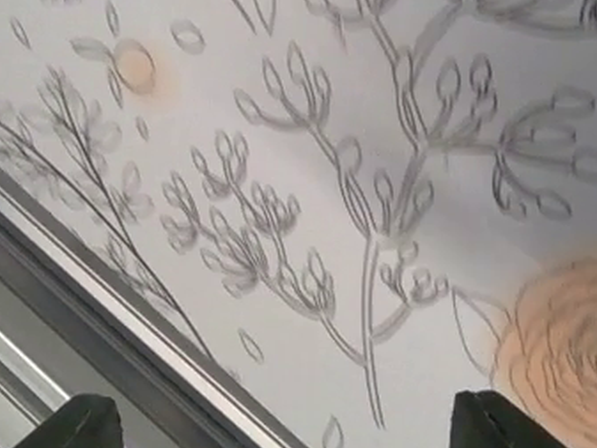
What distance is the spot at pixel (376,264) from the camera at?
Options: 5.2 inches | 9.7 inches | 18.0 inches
5.2 inches
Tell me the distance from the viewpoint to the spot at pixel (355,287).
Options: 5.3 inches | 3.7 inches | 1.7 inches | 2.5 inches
5.3 inches
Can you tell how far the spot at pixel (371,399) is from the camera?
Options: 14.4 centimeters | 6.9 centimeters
14.4 centimeters
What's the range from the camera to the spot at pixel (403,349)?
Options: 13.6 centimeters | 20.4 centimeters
13.6 centimeters
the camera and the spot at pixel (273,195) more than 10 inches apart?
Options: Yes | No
No
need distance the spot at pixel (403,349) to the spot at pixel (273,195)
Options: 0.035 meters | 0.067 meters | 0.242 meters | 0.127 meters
0.035 meters
